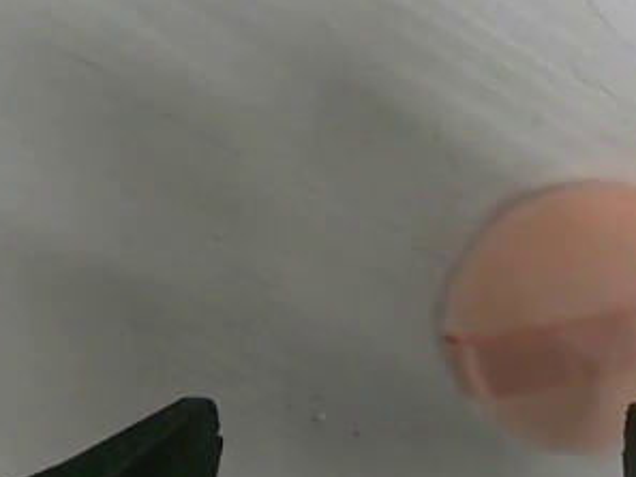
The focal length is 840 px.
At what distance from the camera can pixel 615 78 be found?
14.5cm

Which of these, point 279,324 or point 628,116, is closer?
point 628,116

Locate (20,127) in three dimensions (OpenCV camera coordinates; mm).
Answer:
(-52, -19, 162)

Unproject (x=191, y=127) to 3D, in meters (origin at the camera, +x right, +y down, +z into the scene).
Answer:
(-0.022, -0.019, 0.158)

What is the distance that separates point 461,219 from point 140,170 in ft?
0.197

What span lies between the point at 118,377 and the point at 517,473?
8.9cm

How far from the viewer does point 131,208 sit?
0.166 m

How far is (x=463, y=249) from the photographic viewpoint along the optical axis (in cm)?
16.1

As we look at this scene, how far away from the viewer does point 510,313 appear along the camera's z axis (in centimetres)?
15.6

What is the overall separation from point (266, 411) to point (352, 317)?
3.0cm

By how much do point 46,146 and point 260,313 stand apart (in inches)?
1.95

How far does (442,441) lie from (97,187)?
0.287 feet

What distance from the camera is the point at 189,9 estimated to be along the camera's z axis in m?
0.150

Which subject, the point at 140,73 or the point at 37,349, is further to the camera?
the point at 37,349

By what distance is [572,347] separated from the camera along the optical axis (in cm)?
15.6

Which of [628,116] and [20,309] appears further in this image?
[20,309]

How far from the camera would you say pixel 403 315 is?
0.168 meters

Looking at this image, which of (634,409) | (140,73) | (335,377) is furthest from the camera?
(335,377)

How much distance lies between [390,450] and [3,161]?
0.096m

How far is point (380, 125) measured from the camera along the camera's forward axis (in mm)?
154

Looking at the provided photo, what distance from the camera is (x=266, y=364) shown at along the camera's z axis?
0.177 m

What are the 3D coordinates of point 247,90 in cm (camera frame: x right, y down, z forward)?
(-1.2, -2.5, 15.4)

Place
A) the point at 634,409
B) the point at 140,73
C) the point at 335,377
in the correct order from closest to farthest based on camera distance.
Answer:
the point at 634,409 < the point at 140,73 < the point at 335,377
